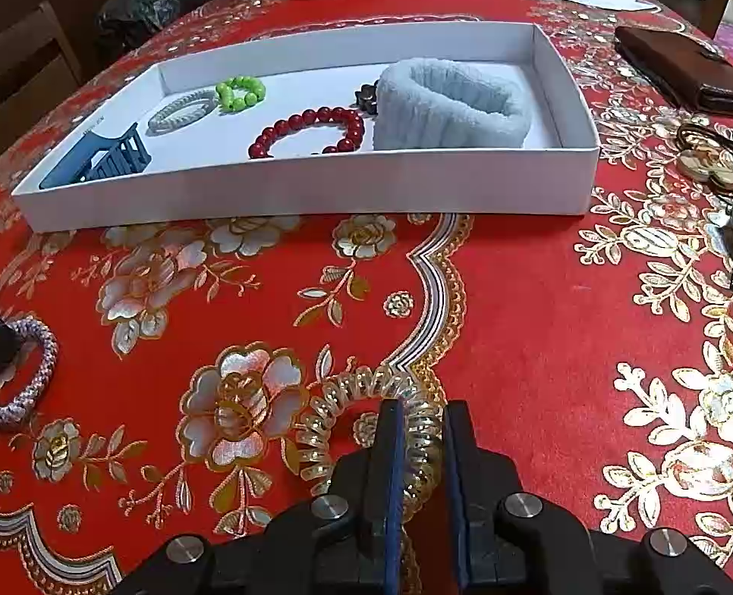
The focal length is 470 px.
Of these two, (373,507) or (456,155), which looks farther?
(456,155)

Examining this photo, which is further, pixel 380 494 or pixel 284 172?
pixel 284 172

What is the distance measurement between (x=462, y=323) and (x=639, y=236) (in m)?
0.091

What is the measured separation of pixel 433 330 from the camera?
0.159 meters

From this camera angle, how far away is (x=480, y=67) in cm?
31.5

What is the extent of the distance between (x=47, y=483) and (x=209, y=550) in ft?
0.386

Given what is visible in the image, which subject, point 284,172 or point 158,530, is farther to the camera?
point 284,172

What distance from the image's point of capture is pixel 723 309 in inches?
5.57

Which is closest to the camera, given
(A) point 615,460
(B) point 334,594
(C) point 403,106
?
(B) point 334,594

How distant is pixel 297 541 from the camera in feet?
0.229

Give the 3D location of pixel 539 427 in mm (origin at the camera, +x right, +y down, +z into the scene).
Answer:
(50, 39, 128)

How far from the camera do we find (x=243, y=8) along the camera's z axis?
68.1 centimetres

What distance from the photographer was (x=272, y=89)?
0.337 metres

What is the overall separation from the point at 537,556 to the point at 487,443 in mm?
64

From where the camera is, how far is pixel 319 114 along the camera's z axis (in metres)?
0.268

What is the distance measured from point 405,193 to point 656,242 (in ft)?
0.364

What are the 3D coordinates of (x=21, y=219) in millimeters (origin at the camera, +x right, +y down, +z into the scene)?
(-266, -58, 284)

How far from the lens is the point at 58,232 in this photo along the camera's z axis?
0.834 ft

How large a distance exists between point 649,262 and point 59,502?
0.800 feet

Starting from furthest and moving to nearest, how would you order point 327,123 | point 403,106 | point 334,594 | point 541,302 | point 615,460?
point 327,123 → point 403,106 → point 541,302 → point 615,460 → point 334,594

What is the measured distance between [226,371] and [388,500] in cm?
9.6

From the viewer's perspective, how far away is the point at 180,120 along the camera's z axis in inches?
12.32

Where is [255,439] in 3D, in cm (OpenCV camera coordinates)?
(-3.5, 4.4, 14.0)
